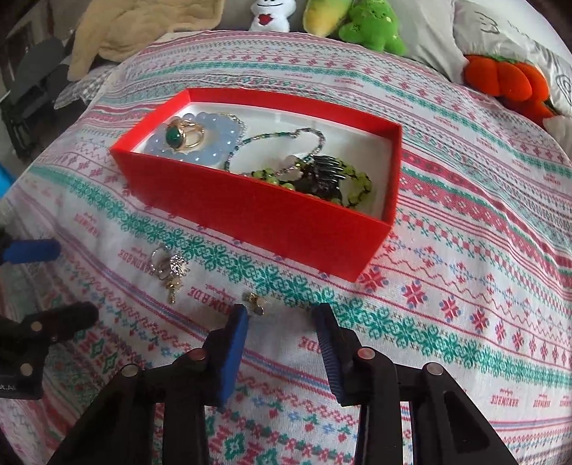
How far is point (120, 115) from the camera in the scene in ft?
0.806

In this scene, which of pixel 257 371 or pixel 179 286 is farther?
pixel 179 286

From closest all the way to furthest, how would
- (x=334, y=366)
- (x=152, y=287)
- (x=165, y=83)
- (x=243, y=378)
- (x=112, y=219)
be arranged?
(x=334, y=366)
(x=243, y=378)
(x=152, y=287)
(x=112, y=219)
(x=165, y=83)

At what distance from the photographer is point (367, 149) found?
139 millimetres

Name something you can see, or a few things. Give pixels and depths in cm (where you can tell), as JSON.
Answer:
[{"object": "green-stone gold ring", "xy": [184, 135]}, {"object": "cream blanket", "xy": [137, 17]}, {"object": "small gold earring", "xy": [255, 301], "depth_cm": 12.5}, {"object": "red box", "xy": [265, 219], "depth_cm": 11.7}, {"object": "orange plush pumpkin", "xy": [508, 83]}]

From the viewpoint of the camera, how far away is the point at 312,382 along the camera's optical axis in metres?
0.099

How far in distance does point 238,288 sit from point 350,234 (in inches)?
2.73

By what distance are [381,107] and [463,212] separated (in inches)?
6.57

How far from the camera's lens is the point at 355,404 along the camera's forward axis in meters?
0.058

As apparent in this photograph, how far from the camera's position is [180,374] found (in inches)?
2.39

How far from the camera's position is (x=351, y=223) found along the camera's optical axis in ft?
0.310

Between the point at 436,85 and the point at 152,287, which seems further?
the point at 436,85

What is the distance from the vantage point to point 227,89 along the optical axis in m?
0.161

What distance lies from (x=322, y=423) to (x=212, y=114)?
0.714ft

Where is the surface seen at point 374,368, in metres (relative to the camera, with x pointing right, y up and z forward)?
(0.030, -0.045, 0.064)

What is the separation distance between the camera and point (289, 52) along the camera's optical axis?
311 mm

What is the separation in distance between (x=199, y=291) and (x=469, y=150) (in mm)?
338

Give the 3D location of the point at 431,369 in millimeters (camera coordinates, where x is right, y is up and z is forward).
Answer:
(52, -47, 60)
